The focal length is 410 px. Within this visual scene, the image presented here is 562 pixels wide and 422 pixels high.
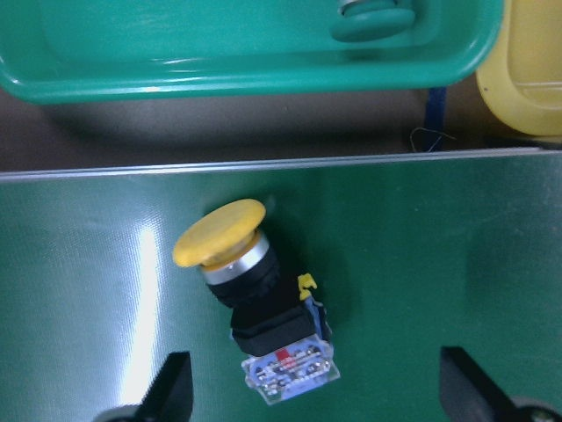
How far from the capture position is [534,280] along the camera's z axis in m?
0.175

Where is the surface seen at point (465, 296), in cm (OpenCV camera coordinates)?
(8.0, 3.7, 17.8)

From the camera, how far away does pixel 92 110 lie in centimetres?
23.4

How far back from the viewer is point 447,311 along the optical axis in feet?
0.593

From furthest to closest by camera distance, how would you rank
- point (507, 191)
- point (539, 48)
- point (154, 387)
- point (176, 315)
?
point (539, 48)
point (176, 315)
point (507, 191)
point (154, 387)

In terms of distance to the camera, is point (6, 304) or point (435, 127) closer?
point (6, 304)

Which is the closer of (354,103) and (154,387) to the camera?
(154,387)

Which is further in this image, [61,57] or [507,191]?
[61,57]

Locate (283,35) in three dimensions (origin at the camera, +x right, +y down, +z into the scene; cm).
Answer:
(0.0, -9.1, 21.3)

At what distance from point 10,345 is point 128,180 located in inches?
4.15

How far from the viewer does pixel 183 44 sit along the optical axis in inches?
8.57

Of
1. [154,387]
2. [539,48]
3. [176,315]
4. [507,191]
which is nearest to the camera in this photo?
[154,387]

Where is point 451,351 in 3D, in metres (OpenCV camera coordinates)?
(0.057, 0.047, 0.138)

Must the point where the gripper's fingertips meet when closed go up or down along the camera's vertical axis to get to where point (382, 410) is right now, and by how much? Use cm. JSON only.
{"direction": "down", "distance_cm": 3.7}

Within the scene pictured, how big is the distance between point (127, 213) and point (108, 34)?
0.108 metres

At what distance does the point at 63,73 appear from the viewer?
0.701 feet

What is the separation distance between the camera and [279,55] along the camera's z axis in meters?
0.212

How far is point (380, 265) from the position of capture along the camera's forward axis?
6.97 inches

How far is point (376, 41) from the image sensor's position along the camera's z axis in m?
0.209

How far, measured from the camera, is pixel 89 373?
19.8 centimetres

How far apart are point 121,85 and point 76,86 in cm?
2.4

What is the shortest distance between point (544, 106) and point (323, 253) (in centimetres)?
12.7

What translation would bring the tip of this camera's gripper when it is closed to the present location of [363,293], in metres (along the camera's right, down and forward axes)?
(0.024, -0.021, 0.020)

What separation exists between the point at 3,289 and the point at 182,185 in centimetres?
10.1

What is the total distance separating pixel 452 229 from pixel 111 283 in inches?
5.99

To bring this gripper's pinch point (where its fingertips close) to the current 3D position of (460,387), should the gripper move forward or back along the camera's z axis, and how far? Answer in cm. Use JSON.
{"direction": "back", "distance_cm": 3.2}

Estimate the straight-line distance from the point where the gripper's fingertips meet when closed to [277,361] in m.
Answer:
0.017
